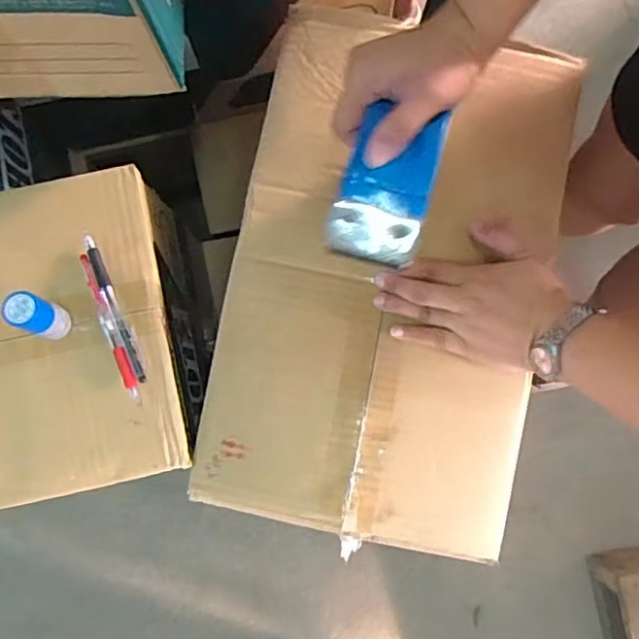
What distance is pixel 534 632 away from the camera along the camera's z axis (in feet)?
3.792

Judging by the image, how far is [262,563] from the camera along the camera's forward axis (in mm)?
1184

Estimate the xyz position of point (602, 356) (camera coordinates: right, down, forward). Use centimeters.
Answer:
(20.1, 2.7, 43.0)

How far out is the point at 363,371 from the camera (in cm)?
50.2

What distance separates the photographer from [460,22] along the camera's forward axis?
39.1 cm

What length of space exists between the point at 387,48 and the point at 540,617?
1131 millimetres

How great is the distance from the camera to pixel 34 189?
0.526 meters

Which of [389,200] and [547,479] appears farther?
[547,479]

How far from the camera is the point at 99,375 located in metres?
0.502

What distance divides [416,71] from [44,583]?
3.814ft

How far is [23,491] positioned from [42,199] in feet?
0.806

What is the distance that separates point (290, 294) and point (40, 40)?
10.72 inches

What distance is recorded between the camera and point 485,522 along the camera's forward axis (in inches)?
19.49

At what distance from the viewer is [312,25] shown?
53.6 centimetres

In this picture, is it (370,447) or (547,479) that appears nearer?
(370,447)

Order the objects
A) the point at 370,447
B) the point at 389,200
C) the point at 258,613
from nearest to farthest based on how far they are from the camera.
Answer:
the point at 389,200
the point at 370,447
the point at 258,613

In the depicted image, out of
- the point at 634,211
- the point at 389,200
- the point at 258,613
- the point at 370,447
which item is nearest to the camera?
the point at 389,200

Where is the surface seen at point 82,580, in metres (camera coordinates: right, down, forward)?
(-0.457, 0.501, 1.163)

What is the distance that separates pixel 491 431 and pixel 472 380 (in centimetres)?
4.6

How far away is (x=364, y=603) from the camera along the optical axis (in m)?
1.171

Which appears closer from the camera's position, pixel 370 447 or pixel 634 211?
pixel 370 447

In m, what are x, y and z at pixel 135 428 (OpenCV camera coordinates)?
(-0.152, 0.091, 0.501)

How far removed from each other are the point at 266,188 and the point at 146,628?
0.988 meters
